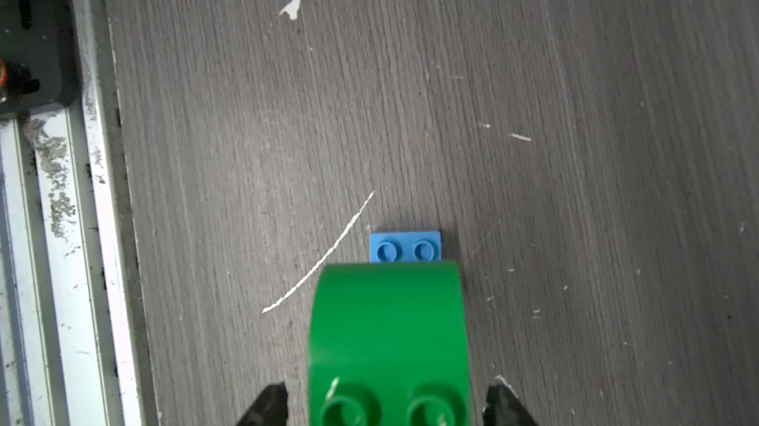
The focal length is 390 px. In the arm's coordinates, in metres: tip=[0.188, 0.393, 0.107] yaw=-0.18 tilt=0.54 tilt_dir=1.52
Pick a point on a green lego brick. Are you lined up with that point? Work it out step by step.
Green lego brick: pixel (388, 339)
Going straight down, the gripper lands at: (396, 403)
Gap right in the picture ≈ 0.000 m
Gap up in the picture ≈ 0.020 m
Picture right, in the arm's axes = (cos(yaw), sin(yaw)) = (cos(-0.18), sin(-0.18)) = (0.984, -0.179)
Picture up, in the arm's axes = (-sin(yaw), cos(yaw)) = (0.179, 0.984)
Move = gap right × picture right + gap up × picture up = 0.000 × (0.984, -0.179) + 0.020 × (0.179, 0.984) = (0.004, 0.020) m
New position = tip + move = (0.188, 0.393) + (0.004, 0.020) = (0.192, 0.413) m
Length of the move = √(0.004² + 0.020²) = 0.02040 m
Lined up (within 0.02 m)? 0.02040 ≥ 0.02, so no
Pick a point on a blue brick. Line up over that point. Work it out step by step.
Blue brick: pixel (396, 247)
Going straight down, the gripper lands at: (396, 403)
Gap right in the picture ≈ -0.005 m
Gap up in the picture ≈ 0.029 m
Picture right, in the arm's axes = (cos(yaw), sin(yaw)) = (cos(-0.18), sin(-0.18)) = (0.984, -0.179)
Picture up, in the arm's axes = (-sin(yaw), cos(yaw)) = (0.179, 0.984)
Move = gap right × picture right + gap up × picture up = -0.005 × (0.984, -0.179) + 0.029 × (0.179, 0.984) = (0.000, 0.029) m
New position = tip + move = (0.188, 0.393) + (0.000, 0.029) = (0.188, 0.422) m
Length of the move = √(0.000² + 0.029²) = 0.029 m
Lined up already (within 0.02 m)? 0.029 ≥ 0.02, so no
